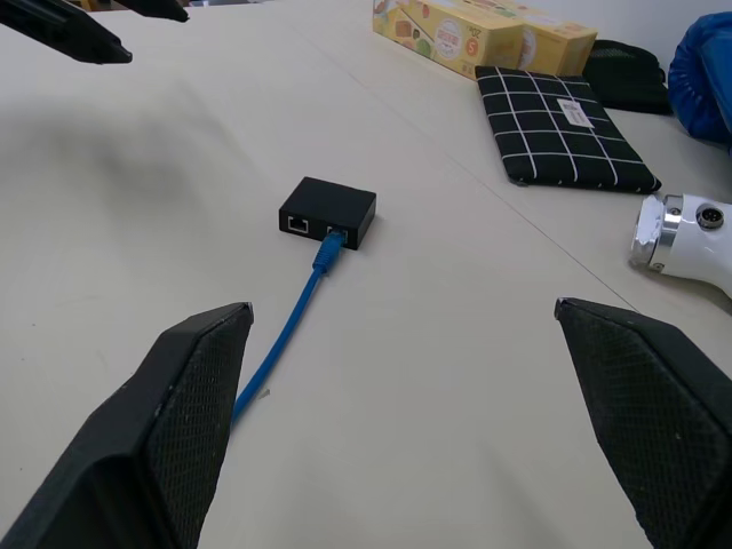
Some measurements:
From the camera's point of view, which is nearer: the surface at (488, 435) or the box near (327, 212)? the surface at (488, 435)
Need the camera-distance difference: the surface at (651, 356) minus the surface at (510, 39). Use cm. roughly -45.2 centimetres
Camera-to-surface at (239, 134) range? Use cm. roughly 39.4 centimetres
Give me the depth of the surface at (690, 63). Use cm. roughly 45.8 centimetres
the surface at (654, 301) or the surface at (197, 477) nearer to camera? the surface at (197, 477)
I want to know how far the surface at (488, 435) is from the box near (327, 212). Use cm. roughly 16.6 centimetres
